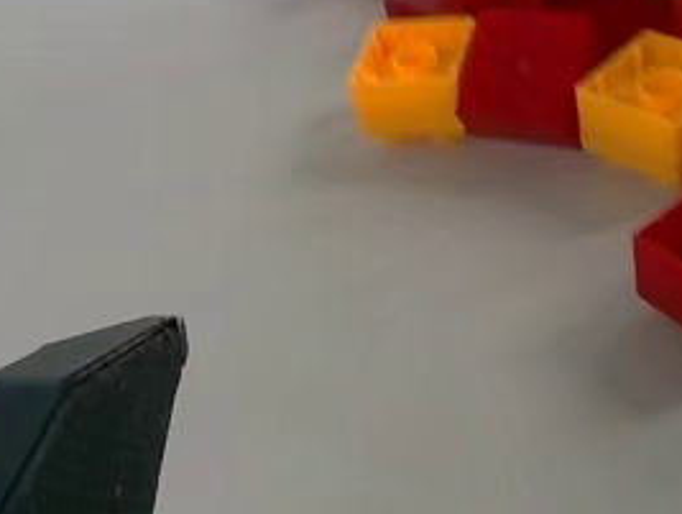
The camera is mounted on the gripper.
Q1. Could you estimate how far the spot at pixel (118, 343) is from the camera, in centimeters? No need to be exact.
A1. Approx. 9 cm.

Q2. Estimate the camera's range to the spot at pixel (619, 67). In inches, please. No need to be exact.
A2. Approx. 10 in.

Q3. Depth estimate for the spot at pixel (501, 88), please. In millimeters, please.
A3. Approx. 264 mm.

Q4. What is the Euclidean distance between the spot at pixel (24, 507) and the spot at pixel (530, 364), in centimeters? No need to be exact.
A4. Approx. 16 cm.

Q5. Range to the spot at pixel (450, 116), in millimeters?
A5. Approx. 277 mm.

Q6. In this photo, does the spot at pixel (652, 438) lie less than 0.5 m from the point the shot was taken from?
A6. Yes.

